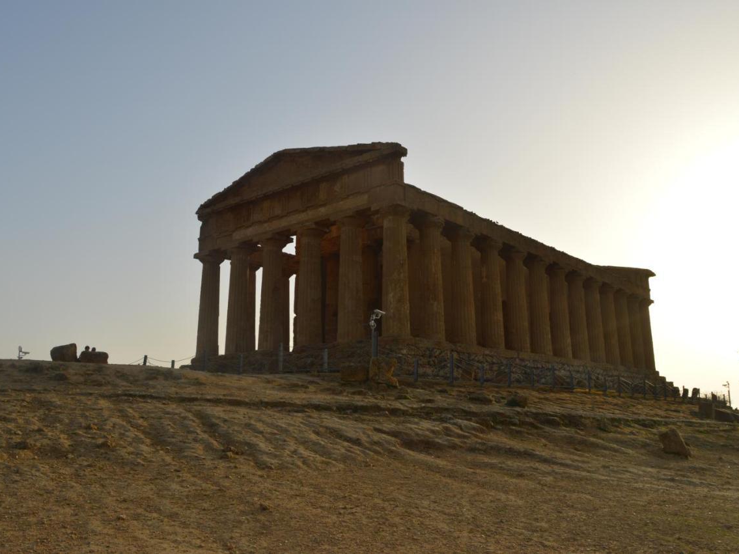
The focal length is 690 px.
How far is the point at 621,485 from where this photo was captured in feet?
38.9

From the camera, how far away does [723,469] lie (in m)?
14.9

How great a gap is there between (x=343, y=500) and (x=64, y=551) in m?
3.79

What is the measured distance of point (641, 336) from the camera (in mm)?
49131

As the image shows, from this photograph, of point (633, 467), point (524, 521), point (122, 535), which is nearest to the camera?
point (122, 535)

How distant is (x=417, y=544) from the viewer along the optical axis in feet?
25.3

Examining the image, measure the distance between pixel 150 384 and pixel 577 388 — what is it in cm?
1720

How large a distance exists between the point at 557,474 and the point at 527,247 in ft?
86.9

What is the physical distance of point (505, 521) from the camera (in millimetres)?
8874

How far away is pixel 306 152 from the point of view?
3250 centimetres

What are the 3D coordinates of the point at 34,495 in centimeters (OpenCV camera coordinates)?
(-421, 275, 878)

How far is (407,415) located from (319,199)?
1750cm

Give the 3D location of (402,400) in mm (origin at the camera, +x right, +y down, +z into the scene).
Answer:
(839, 3184, 17768)

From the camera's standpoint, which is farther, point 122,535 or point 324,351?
point 324,351

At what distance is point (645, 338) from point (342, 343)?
97.3 feet

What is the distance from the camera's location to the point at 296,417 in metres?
14.5

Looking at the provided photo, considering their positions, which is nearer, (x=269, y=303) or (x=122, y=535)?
(x=122, y=535)

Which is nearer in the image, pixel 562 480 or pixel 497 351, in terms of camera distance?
pixel 562 480

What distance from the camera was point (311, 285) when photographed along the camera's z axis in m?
31.7

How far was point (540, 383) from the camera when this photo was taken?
29.4m

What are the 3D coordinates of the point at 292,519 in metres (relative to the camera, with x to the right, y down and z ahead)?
(-0.94, 2.97, 8.47)

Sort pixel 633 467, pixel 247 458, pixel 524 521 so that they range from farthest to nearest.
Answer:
pixel 633 467 > pixel 247 458 > pixel 524 521

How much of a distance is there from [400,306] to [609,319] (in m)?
23.2
